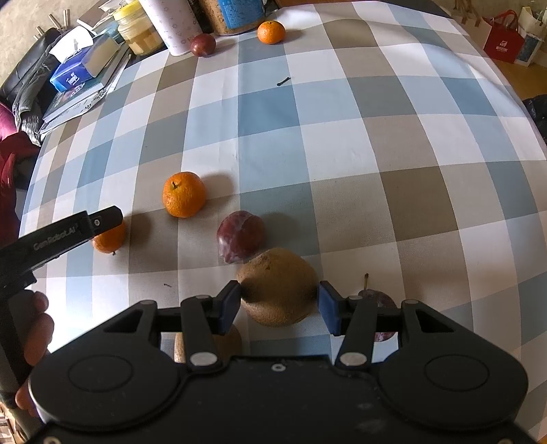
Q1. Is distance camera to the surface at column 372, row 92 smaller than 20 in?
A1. Yes.

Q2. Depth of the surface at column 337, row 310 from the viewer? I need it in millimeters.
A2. 96 mm.

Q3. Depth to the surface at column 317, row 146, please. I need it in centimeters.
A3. 23.0 cm.

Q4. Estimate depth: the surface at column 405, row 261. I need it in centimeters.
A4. 18.7 cm.

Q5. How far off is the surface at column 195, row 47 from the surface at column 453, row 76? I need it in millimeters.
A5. 356 mm.

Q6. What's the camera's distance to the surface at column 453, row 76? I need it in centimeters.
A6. 23.2 cm.

